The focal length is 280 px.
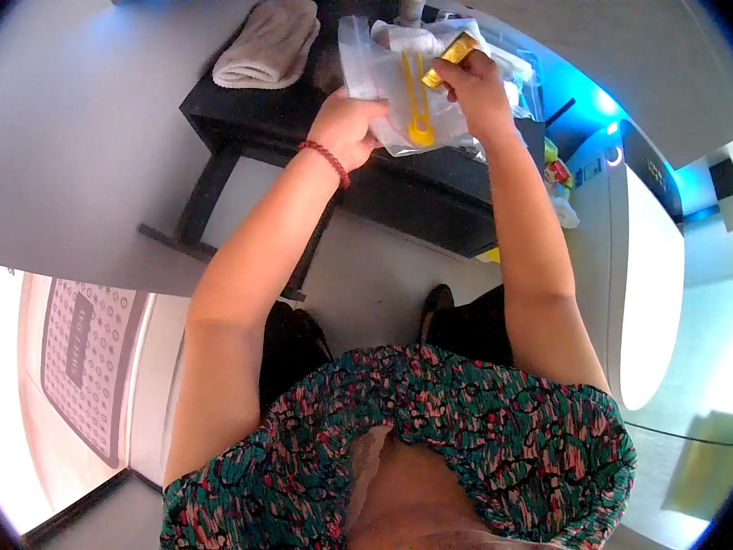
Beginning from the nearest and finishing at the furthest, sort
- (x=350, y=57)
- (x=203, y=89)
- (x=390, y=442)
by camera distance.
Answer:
1. (x=390, y=442)
2. (x=350, y=57)
3. (x=203, y=89)

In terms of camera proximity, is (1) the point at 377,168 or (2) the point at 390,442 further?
(1) the point at 377,168

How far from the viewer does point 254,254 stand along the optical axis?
0.238 m

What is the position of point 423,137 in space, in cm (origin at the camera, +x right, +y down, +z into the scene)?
(6.2, -14.8, 27.5)

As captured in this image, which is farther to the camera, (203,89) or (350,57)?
(203,89)

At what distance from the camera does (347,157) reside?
0.828ft

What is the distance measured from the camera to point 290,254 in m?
0.275

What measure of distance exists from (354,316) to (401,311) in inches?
4.91

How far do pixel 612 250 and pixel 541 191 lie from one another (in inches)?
14.92

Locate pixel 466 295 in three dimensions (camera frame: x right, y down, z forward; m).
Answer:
(0.273, 0.056, 0.738)

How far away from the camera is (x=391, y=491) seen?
153 mm

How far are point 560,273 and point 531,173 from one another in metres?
0.112

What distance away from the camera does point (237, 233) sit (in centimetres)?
23.5

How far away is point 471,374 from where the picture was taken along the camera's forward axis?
9.69 inches

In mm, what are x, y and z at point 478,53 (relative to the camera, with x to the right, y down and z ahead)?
(123, -236, 216)

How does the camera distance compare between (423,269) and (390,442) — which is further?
(423,269)

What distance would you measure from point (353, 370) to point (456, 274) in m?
0.540

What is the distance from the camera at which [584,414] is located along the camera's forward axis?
13.9 centimetres

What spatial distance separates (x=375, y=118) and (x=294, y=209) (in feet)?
0.452

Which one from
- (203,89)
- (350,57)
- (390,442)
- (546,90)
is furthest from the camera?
(546,90)

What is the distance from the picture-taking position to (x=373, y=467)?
17.6 centimetres

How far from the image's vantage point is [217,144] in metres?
0.425

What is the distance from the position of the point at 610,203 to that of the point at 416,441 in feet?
2.078
